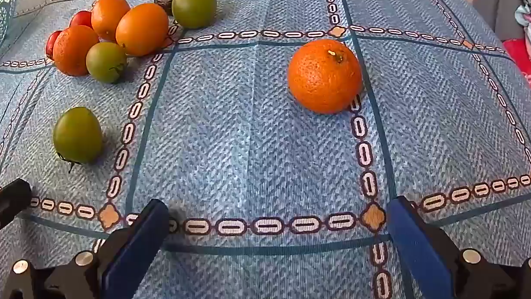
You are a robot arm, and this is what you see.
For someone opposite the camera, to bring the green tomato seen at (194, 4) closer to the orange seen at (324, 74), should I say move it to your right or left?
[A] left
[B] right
A
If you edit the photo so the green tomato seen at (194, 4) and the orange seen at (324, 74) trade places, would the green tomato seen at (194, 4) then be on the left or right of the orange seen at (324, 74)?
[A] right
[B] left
A
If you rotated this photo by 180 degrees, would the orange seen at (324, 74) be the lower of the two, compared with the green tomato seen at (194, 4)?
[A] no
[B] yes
A
